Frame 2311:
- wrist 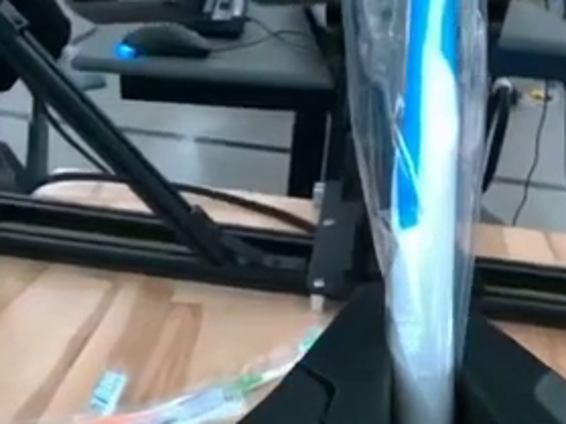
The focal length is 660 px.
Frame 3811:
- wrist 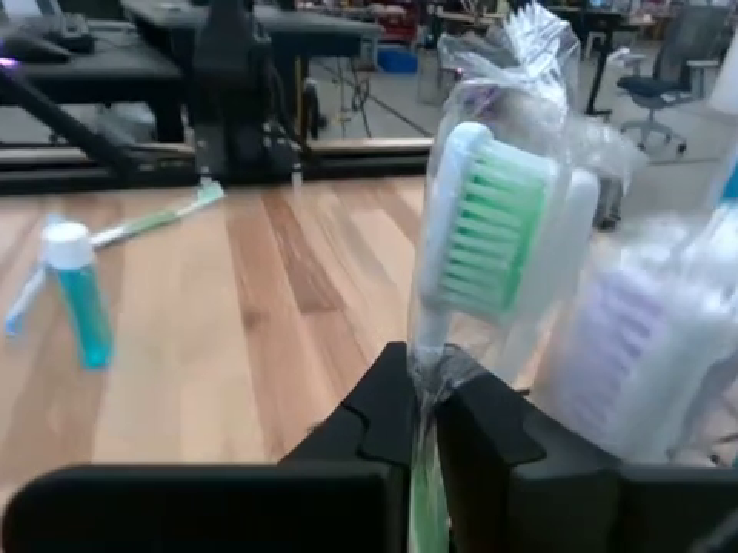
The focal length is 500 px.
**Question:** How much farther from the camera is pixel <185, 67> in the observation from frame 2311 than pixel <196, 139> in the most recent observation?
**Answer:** 209 millimetres

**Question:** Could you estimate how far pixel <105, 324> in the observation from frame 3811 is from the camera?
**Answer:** 329 millimetres

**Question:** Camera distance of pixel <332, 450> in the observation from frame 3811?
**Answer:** 62 millimetres

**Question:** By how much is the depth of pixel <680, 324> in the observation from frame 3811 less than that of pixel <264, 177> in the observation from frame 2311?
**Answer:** 2537 millimetres

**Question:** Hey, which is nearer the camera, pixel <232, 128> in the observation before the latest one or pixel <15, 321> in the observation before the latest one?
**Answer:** pixel <15, 321> in the observation before the latest one

